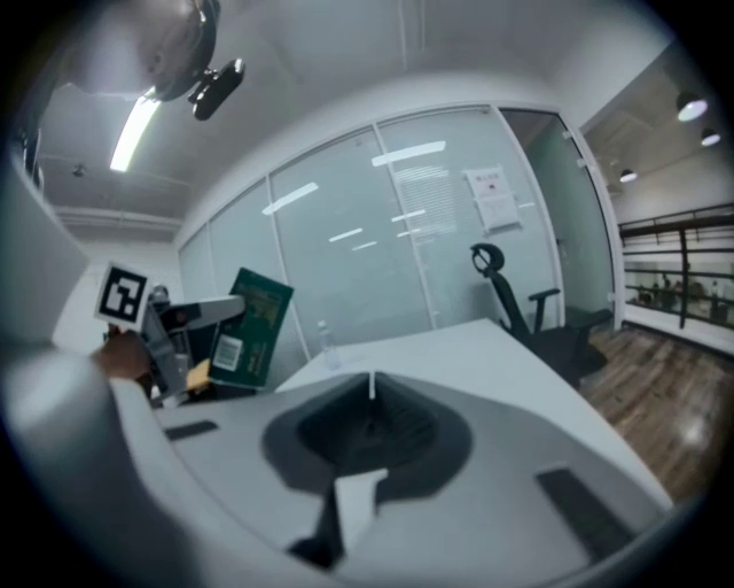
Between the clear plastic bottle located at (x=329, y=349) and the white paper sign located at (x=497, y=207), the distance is 56in.
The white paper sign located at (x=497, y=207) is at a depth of 40in.
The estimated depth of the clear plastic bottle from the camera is 29in.
